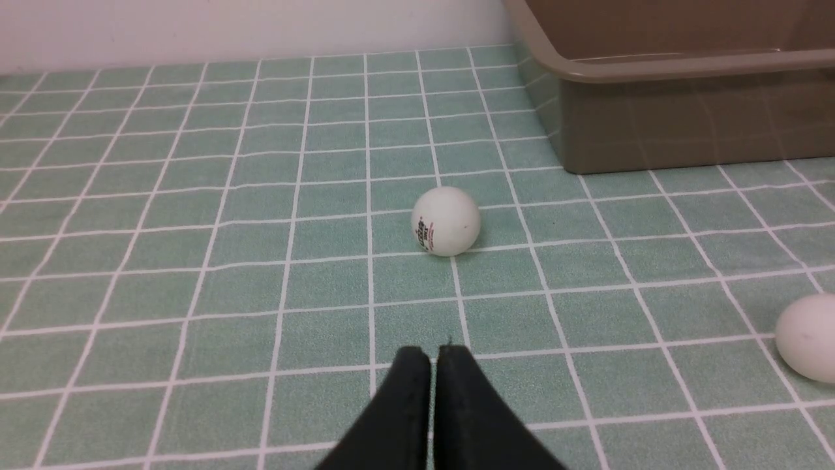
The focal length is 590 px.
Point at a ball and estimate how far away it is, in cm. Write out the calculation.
Pixel: (445, 213)
Opposite edges: (445, 186), (445, 256)
Size in pixels = 256 - 186 = 70 px
Real size ≈ 3.9 cm
Depth = focal length · real size / size in pixels = 590 · 3.9 / 70 = 32.9 cm
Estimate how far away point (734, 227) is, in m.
0.360
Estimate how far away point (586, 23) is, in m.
0.497
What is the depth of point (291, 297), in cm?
31.5
